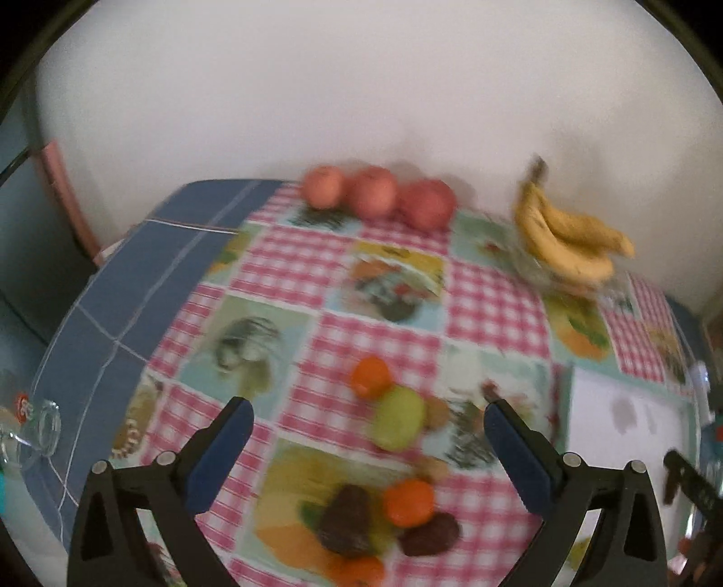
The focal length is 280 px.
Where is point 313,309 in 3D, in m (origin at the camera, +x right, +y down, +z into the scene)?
(-0.055, -0.008, 0.287)

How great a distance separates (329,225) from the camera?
1.234 ft

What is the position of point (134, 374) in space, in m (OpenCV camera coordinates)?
(-0.263, 0.065, 0.231)

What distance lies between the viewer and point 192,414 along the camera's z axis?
0.705 ft

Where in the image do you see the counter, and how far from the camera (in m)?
(289, 271), 0.316 m

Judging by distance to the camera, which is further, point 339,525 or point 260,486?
point 260,486

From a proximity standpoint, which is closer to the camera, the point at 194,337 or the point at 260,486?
the point at 260,486

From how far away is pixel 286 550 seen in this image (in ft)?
0.50

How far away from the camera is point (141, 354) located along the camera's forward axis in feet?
0.81

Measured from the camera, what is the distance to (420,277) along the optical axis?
0.32 m

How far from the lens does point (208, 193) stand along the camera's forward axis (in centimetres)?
45.5

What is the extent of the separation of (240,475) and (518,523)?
24.2cm

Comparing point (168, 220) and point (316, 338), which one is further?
point (168, 220)

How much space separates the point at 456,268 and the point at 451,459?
22.4 centimetres

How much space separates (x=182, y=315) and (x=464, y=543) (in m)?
0.37

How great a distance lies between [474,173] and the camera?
371mm

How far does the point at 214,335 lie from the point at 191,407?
0.08m

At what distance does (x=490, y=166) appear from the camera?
35.4 cm
